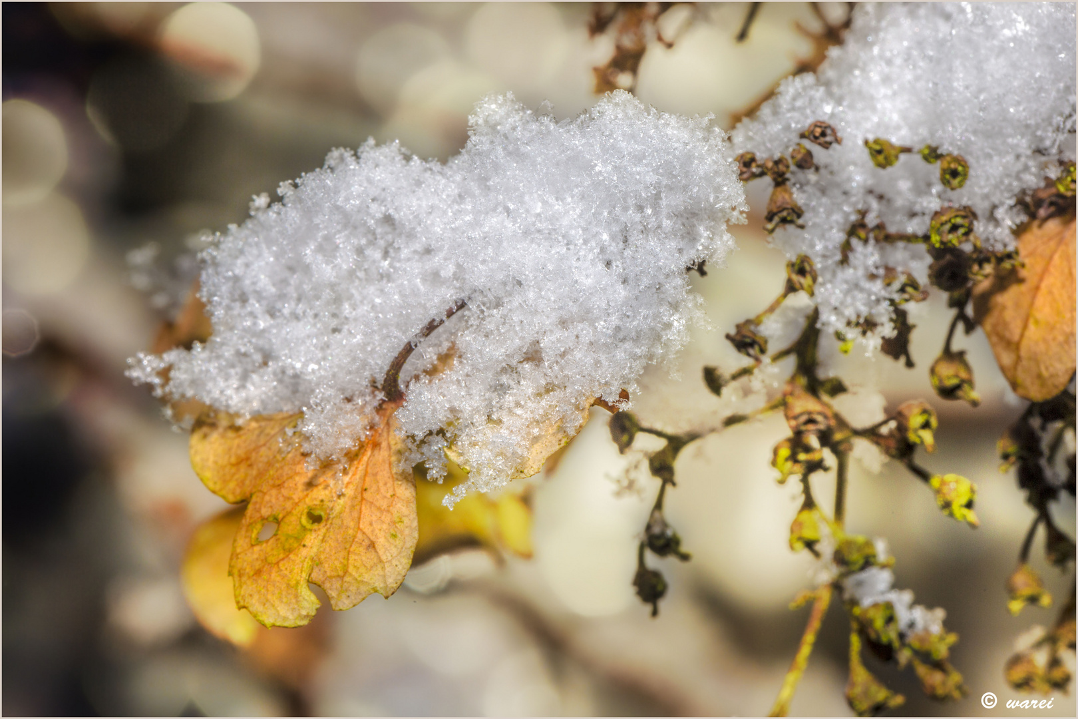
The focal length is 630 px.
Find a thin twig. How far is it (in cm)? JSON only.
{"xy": [406, 353], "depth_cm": 5.0}
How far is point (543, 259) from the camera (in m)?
0.048
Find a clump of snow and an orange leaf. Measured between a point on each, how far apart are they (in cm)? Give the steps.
Clump of snow: pixel (488, 247), depth: about 4.9 cm
Orange leaf: pixel (309, 513), depth: about 5.0 cm
Difference across the image: about 2.5 cm
Depth difference = 5.0 - 4.9 = 0.1 cm
Total distance = sqrt(difference across the image^2 + depth difference^2) = sqrt(2.5^2 + 0.1^2) = 2.5 cm
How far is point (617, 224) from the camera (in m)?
0.048
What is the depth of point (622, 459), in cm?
5.7
